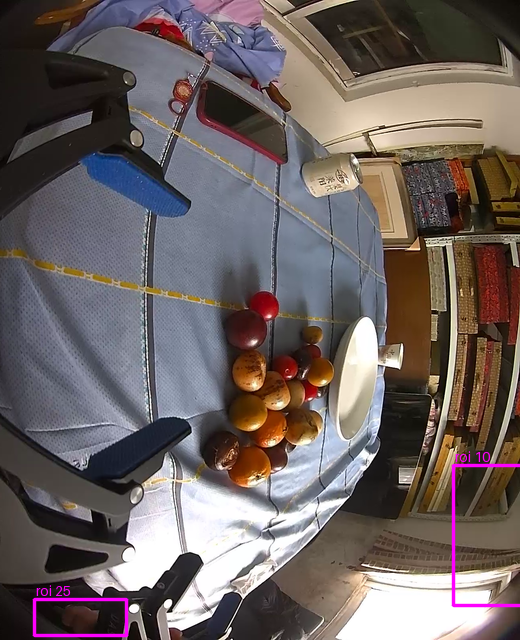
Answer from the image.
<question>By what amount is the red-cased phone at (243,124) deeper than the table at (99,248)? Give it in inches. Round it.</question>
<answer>About 4 inches.</answer>
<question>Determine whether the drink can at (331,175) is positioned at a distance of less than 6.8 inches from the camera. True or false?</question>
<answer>False.</answer>
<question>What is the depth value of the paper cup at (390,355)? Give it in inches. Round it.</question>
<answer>About 24 inches.</answer>
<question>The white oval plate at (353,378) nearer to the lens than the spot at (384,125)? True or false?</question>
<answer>True.</answer>
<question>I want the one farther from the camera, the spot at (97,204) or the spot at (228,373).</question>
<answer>The spot at (228,373).</answer>
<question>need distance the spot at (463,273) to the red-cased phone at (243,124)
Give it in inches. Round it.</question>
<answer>About 58 inches.</answer>
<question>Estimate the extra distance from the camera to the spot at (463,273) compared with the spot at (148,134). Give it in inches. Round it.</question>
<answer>About 35 inches.</answer>
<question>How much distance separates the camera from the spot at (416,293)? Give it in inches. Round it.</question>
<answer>About 49 inches.</answer>
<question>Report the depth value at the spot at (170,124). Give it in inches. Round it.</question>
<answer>About 7 inches.</answer>
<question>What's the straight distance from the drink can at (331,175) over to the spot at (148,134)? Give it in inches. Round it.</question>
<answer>About 11 inches.</answer>
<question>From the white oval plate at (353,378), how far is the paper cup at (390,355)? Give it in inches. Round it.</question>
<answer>About 7 inches.</answer>
